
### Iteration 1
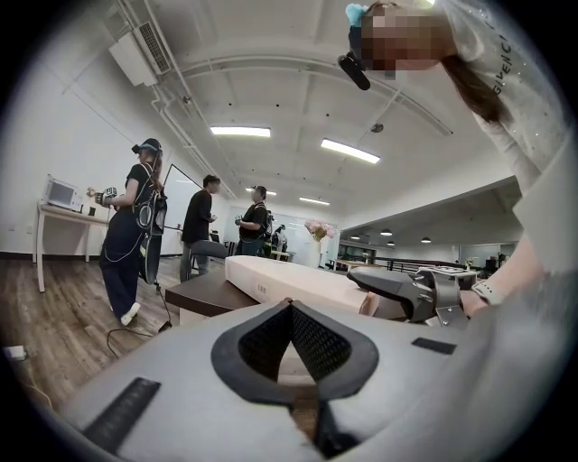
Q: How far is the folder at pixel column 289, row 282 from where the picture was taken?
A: About 0.20 m.
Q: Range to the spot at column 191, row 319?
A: About 0.20 m.

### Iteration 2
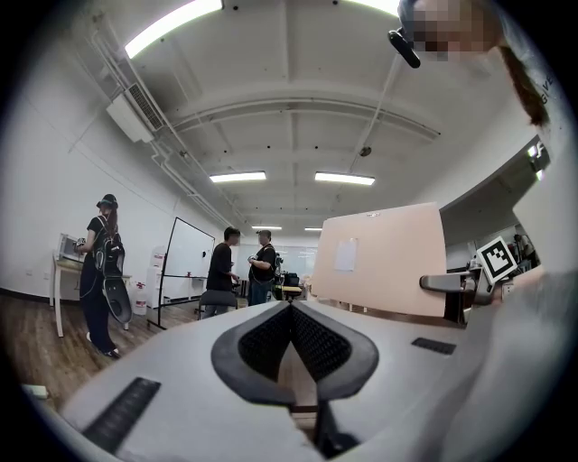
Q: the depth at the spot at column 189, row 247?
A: About 2.15 m.
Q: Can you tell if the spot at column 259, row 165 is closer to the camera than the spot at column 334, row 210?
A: Yep.
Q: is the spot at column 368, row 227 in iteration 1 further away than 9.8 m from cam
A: Nope.
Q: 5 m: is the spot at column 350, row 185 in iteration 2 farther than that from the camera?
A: Nope.
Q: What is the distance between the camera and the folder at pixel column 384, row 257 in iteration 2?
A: About 0.27 m.
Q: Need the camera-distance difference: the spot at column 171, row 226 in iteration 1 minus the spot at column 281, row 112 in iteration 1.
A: About -0.68 m.
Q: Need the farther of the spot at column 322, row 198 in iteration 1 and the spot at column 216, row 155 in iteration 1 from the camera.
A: The spot at column 322, row 198 in iteration 1.
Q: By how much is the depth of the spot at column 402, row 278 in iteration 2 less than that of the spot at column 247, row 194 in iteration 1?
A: 5.94 m.
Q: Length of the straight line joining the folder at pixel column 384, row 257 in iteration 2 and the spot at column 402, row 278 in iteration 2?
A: About 0.06 m.
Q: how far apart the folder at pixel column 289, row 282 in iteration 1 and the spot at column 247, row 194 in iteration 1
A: About 6.58 m.
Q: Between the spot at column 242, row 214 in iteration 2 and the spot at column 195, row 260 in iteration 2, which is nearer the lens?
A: The spot at column 195, row 260 in iteration 2.
